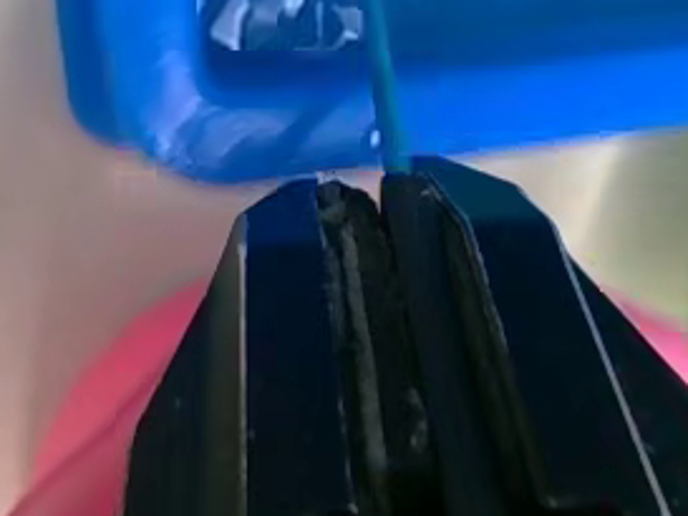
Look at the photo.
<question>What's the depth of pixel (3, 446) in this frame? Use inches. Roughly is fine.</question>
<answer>That's 7 inches.</answer>
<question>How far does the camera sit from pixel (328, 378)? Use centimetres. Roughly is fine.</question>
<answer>It's roughly 6 centimetres from the lens.</answer>
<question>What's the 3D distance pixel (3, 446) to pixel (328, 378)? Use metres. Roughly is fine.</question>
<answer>I'd say 0.14 metres.</answer>
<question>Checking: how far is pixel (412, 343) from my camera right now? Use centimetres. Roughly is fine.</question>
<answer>It's 7 centimetres away.</answer>
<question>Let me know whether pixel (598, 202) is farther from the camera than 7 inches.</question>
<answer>yes</answer>
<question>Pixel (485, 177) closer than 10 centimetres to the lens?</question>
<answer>yes</answer>
